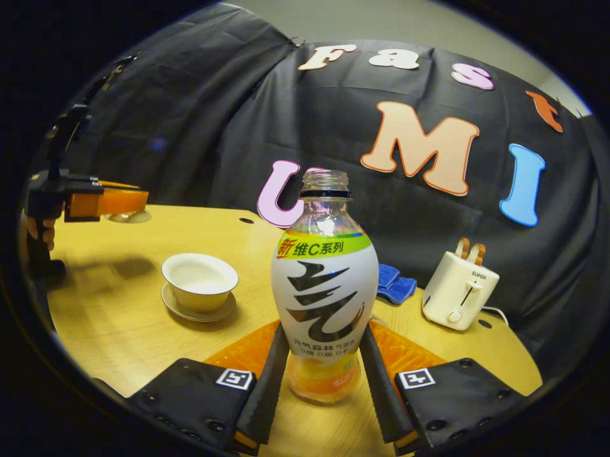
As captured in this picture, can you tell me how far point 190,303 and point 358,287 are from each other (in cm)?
19.3

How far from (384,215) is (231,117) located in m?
0.986

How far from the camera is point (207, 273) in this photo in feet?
0.776

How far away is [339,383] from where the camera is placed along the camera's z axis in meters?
0.110

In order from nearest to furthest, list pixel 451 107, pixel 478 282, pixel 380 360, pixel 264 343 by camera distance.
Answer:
pixel 380 360, pixel 264 343, pixel 478 282, pixel 451 107

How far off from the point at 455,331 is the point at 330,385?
402mm

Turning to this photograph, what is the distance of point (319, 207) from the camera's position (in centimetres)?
10.7

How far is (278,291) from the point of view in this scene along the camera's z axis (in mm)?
100

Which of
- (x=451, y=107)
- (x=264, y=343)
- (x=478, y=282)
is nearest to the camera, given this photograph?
(x=264, y=343)

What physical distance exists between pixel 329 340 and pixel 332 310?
0.025 meters

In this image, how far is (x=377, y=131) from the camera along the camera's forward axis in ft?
2.110

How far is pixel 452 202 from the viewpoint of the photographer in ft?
1.707

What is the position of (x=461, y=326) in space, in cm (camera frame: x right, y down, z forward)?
(33.3, 24.3, 29.5)

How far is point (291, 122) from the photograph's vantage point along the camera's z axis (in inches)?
32.27

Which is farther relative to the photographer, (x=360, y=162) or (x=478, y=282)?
(x=360, y=162)

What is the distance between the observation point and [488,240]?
0.450 meters

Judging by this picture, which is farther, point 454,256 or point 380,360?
point 454,256

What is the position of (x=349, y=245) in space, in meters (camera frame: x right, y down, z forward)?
(0.021, 0.009, 0.095)

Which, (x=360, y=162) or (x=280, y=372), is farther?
(x=360, y=162)

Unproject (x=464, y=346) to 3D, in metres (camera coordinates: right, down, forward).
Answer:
(0.313, 0.273, 0.246)

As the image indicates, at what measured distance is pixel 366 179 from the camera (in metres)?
0.681

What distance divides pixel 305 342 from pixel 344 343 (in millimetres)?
23
